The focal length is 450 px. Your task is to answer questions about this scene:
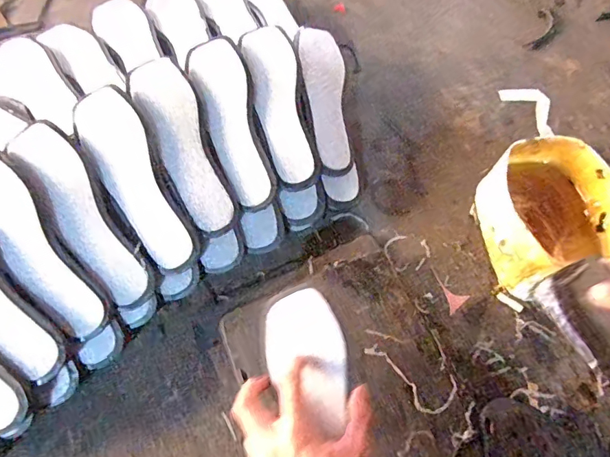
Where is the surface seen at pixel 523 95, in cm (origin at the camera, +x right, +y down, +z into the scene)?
(37.6, -23.0, 77.9)

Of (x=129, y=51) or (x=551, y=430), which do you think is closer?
(x=551, y=430)

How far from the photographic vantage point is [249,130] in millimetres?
606

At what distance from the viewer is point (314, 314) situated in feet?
1.612

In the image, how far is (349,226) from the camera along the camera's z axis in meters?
0.644

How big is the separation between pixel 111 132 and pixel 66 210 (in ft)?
0.363

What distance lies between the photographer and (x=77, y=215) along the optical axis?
54.1 cm

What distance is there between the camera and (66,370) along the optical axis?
1.713 ft

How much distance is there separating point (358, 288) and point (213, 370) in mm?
210

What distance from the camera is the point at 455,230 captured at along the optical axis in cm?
67.6

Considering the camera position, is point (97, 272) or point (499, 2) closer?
point (97, 272)

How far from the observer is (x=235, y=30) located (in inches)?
27.55

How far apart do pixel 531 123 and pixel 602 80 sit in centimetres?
16.9

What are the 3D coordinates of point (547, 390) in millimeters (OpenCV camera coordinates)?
(313, 209, 585)

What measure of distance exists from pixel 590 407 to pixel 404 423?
24.8 centimetres

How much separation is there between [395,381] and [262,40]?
1.643ft

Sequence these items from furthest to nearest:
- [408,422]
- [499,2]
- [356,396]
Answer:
1. [499,2]
2. [408,422]
3. [356,396]

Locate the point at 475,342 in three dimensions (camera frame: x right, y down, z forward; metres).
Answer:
(0.228, 0.152, 0.604)

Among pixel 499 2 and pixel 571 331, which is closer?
pixel 571 331

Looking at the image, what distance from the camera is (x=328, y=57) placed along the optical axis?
2.241 feet

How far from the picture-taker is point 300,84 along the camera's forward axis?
2.127 ft

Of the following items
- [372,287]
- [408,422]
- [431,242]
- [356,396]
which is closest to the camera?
[356,396]

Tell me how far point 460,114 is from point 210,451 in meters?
0.619
